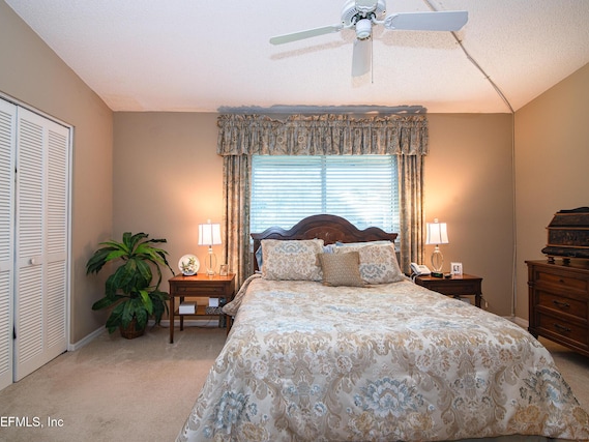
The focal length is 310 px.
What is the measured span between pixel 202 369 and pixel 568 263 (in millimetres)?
3450

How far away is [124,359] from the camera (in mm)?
2807

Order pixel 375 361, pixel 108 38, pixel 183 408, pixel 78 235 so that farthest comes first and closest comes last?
pixel 78 235 → pixel 108 38 → pixel 183 408 → pixel 375 361

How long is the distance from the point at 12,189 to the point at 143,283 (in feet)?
4.79

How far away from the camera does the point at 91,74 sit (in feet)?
9.88

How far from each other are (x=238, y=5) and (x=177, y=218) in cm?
250

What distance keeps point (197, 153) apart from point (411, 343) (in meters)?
3.27

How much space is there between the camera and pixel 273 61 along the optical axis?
288 centimetres

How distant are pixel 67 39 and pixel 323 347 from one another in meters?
3.14

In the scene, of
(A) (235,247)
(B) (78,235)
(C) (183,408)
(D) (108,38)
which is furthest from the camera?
(A) (235,247)

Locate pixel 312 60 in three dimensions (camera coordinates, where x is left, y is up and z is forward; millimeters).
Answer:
(-156, 1488, 2876)

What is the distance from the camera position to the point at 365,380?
156cm

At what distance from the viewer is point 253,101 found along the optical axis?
370 cm

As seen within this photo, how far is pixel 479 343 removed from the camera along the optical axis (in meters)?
1.65

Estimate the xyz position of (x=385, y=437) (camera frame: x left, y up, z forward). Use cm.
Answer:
(-44, -105, 152)

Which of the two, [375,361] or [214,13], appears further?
[214,13]

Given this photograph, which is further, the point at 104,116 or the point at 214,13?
the point at 104,116

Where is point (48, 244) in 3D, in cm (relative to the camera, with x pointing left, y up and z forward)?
(223, -22, 269)

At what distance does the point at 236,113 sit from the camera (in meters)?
3.92

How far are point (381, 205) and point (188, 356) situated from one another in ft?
9.31

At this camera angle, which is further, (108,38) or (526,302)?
(526,302)

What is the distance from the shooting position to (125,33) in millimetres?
2434

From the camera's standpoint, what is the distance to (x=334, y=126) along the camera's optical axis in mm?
3919
